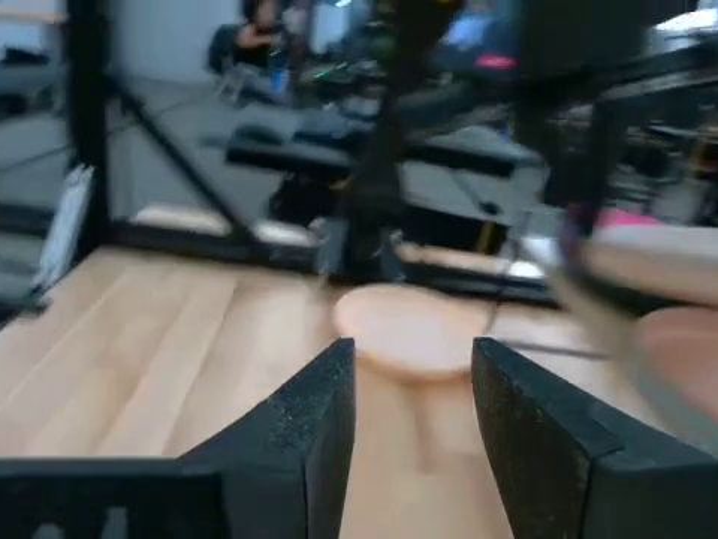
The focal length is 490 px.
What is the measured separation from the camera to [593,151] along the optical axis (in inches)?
9.79

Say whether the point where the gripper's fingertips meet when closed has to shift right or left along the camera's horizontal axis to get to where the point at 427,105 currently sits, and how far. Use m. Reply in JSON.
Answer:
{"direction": "right", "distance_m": 0.024}

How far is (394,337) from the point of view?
1.816 ft

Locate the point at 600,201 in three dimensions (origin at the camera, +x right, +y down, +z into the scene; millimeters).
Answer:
(129, -36, 254)

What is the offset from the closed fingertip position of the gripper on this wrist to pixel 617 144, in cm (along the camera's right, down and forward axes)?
(11.9, -8.3, 13.5)

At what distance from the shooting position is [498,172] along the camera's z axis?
1118 millimetres

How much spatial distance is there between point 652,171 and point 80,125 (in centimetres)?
423.4

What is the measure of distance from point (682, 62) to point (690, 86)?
0.012 meters

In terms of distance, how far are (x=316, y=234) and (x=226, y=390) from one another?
1.232ft

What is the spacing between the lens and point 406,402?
0.475m

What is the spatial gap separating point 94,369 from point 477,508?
350 millimetres

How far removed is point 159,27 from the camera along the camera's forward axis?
13.691ft

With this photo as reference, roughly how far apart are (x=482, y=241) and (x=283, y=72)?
109.38 inches

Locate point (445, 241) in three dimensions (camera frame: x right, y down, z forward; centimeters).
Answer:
(26.8, -8.5, 150.0)

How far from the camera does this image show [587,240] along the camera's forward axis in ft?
0.877

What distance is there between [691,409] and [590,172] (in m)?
0.134

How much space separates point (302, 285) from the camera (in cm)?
65.3

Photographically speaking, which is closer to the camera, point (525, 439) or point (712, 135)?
point (525, 439)

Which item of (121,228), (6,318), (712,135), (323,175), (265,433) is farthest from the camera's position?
(712,135)

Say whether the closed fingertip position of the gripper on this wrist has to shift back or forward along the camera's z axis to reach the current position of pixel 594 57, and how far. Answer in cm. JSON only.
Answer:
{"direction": "forward", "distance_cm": 12.2}

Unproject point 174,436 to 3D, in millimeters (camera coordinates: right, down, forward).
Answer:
(-146, 132, 387)

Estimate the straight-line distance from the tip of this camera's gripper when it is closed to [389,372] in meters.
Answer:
0.415

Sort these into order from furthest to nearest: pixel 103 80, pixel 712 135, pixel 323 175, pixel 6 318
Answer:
pixel 712 135 → pixel 323 175 → pixel 103 80 → pixel 6 318

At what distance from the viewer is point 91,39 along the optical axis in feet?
1.818

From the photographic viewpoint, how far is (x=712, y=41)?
0.218m

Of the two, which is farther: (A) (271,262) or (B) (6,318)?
(A) (271,262)

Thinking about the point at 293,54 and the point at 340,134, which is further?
the point at 293,54
